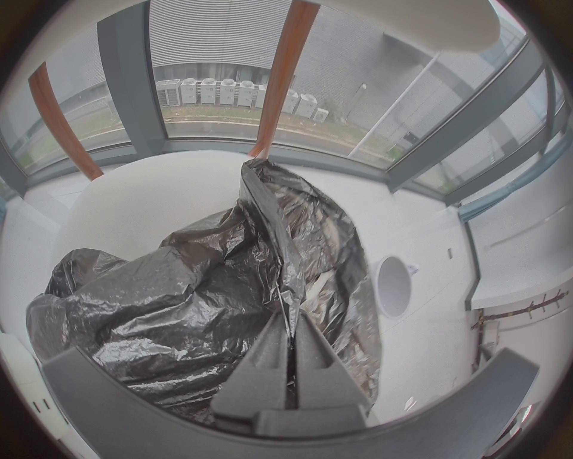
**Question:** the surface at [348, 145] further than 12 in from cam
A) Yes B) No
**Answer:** A

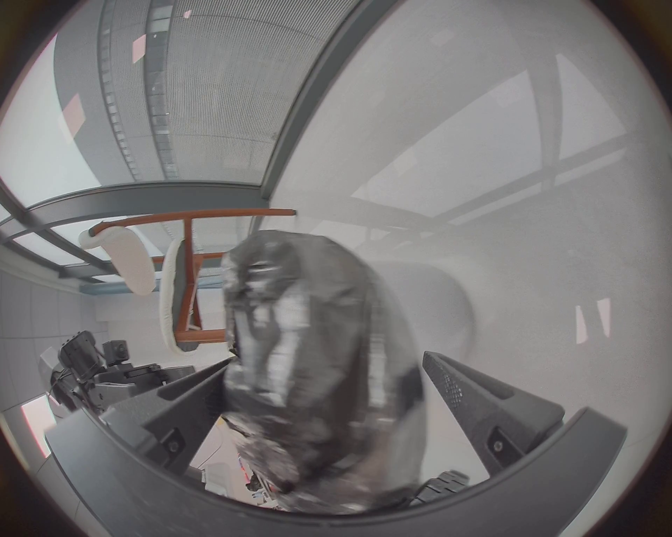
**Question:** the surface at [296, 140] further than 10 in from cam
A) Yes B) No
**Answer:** A

